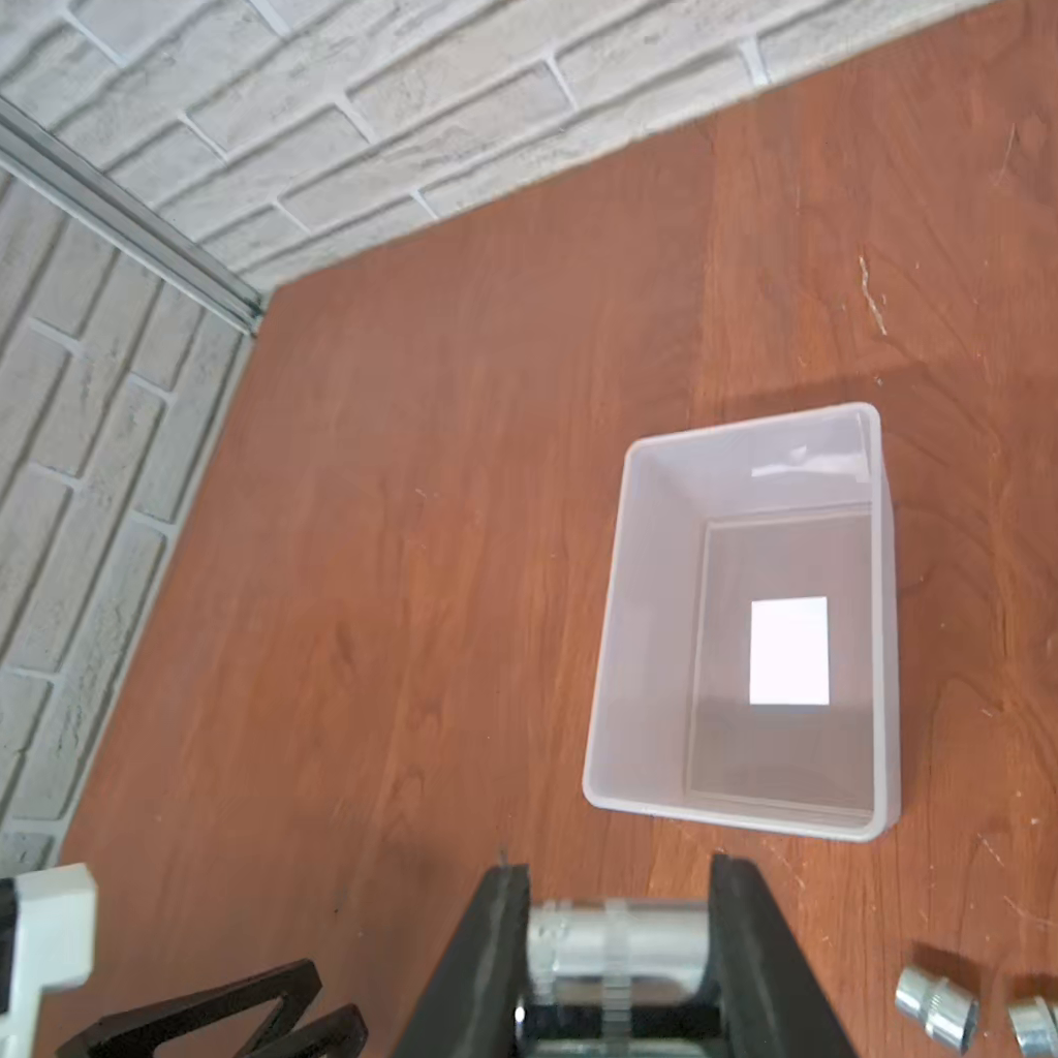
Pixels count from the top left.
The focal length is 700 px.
> Give me the width of the white square, please. A rough figure will do. Say it as you would aloud.
three centimetres
> How far is the short socket near x=929, y=999 from me, looking through this camera? A rough figure will do. Say it as you would aloud.
twenty-three centimetres
> what depth is the storage box at
A rough figure will do. Say it as you would aloud.
thirty-one centimetres
> Give me the depth of the white square. A rough figure will do. Say it as you would aloud.
thirty-two centimetres
